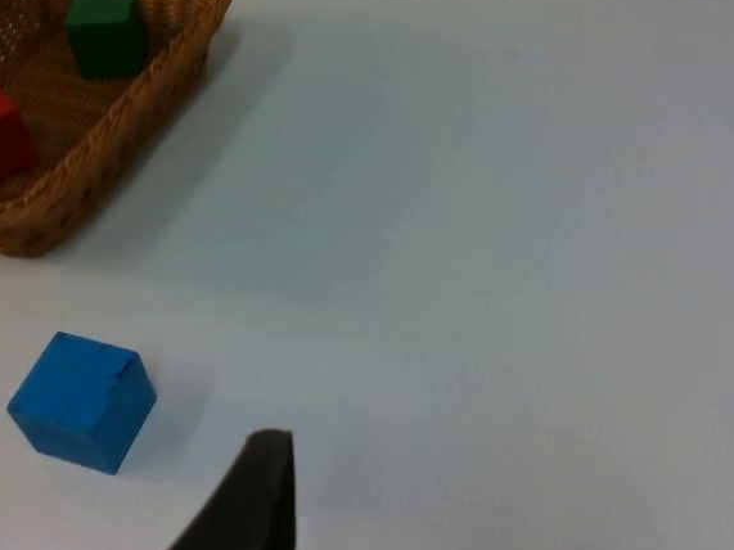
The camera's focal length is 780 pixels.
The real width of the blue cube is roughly 6.7 cm.
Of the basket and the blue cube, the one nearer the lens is the blue cube.
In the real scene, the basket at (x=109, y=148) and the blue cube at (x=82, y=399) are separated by 18.5 cm, point to point.
